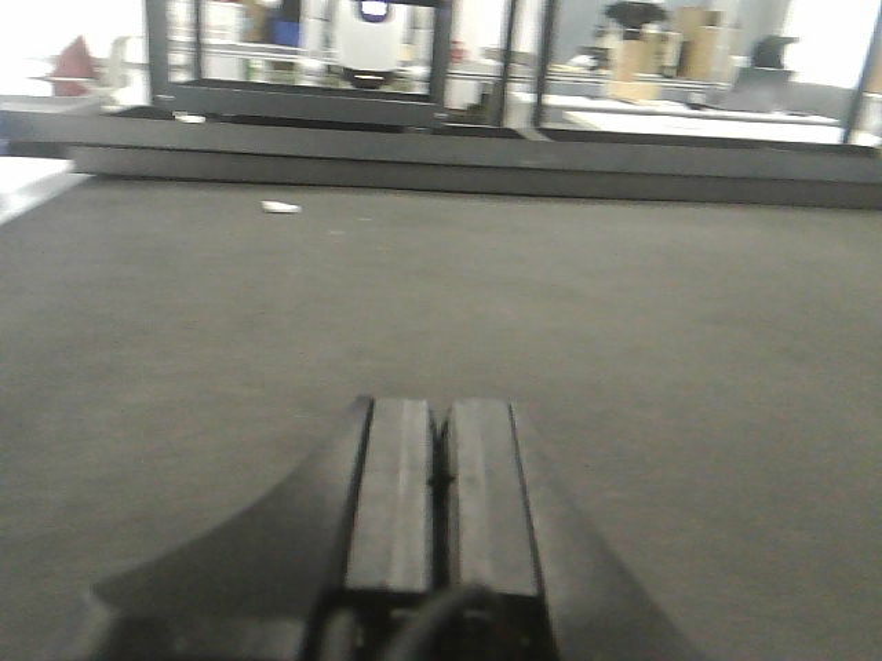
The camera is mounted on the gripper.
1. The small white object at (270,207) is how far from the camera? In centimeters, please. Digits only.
83.4
